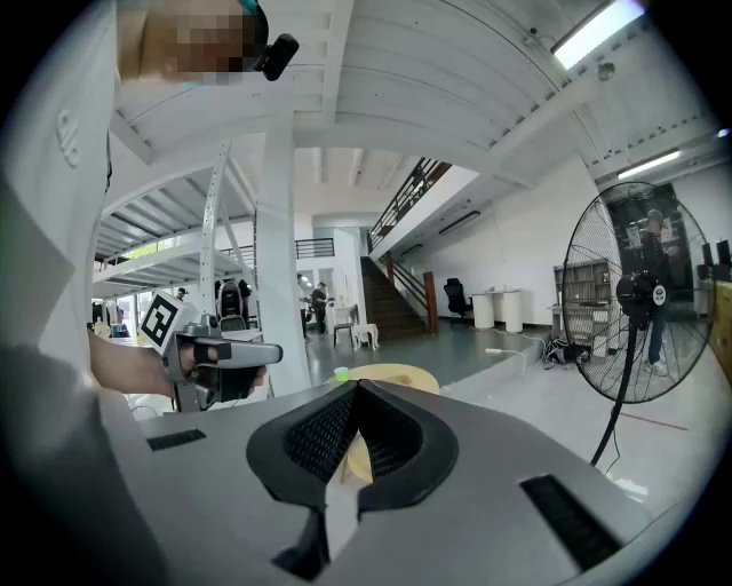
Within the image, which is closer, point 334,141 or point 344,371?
point 344,371

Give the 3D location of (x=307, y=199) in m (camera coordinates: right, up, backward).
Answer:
(-2.513, 4.112, -6.905)

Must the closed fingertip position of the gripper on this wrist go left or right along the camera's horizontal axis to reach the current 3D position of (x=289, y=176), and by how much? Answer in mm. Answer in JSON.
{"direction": "left", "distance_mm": 551}

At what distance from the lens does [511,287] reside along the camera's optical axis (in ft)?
9.38

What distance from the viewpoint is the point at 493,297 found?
3307 millimetres

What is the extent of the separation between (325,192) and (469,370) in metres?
8.18

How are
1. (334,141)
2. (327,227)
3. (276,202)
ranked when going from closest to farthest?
(276,202)
(334,141)
(327,227)

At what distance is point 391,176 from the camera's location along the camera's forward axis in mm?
6627

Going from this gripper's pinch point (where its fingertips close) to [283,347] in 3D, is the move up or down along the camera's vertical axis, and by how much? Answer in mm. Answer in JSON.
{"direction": "down", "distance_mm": 293}

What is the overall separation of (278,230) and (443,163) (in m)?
3.38

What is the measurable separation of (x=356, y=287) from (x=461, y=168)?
109.34 inches

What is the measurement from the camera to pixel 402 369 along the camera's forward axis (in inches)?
39.60

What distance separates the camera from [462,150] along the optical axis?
5.109 ft

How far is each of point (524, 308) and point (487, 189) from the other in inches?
94.70

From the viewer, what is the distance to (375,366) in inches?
42.14

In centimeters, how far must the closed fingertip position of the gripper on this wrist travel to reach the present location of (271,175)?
147.6

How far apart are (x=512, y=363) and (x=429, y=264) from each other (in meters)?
4.27

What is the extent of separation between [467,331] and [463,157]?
3.07 m

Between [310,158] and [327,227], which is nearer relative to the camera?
[310,158]

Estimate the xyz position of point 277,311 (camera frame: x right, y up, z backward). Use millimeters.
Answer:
(-544, -122, -1015)

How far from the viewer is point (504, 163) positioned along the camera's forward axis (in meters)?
1.68

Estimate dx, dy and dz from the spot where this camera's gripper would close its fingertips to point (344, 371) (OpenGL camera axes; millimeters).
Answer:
(-99, -386, -799)

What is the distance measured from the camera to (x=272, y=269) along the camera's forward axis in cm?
102.4

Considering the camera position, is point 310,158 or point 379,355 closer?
point 379,355

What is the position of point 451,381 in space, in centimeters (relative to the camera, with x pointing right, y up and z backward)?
(84.7, -86.6, -146.1)

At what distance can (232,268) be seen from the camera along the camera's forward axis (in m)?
1.00

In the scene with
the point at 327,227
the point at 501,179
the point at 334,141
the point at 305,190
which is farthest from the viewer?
the point at 327,227
